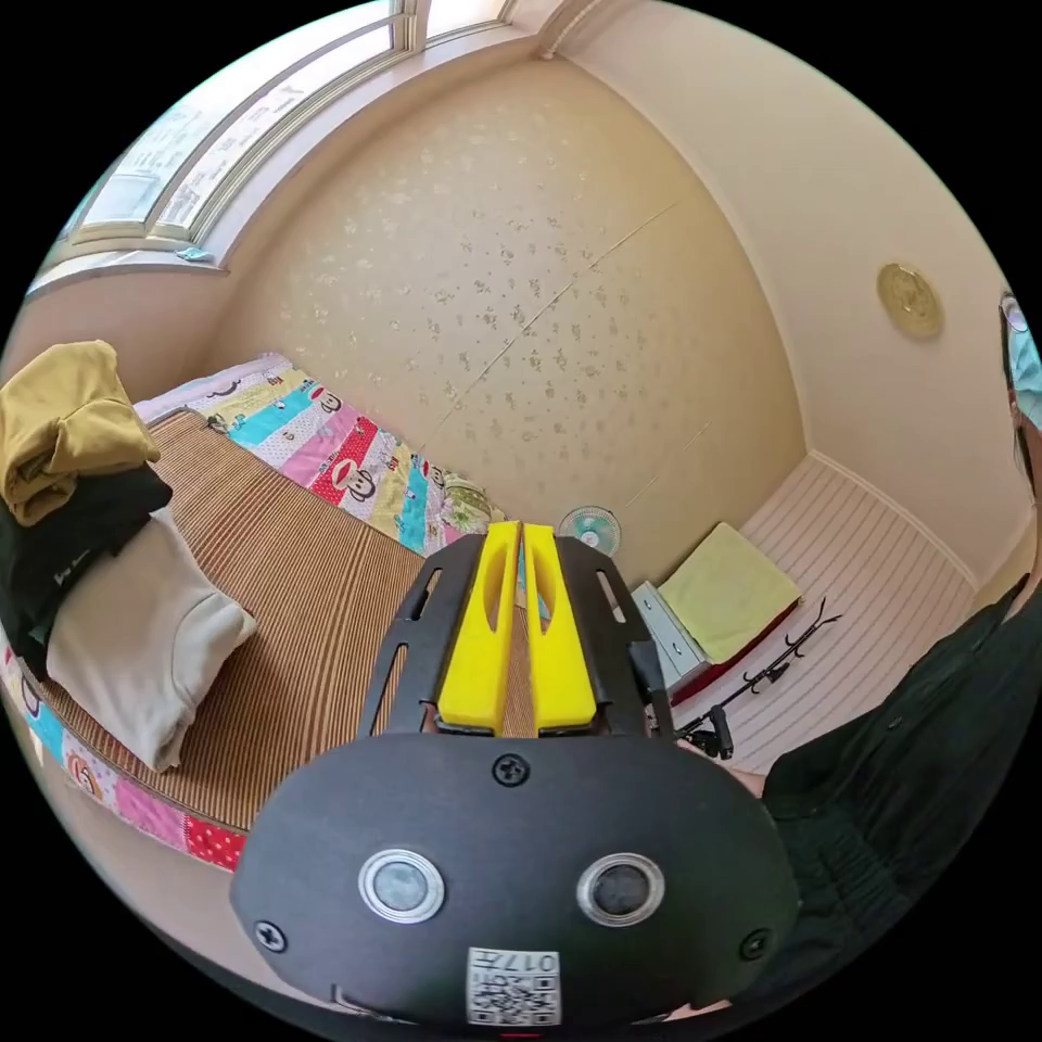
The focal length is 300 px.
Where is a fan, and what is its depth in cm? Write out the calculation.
Pixel: (595, 526)
Edges: (567, 516), (620, 538)
Span in the image = √((620 - 567)² + (538 - 516)²) = 57 px
Real span ≈ 39.1 cm
Distance from the camera = focal length · real span / span in the image = 300 · 39.1 / 57 = 205.8 cm
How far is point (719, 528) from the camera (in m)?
2.775
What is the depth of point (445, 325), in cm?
144.3
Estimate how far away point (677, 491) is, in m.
2.440
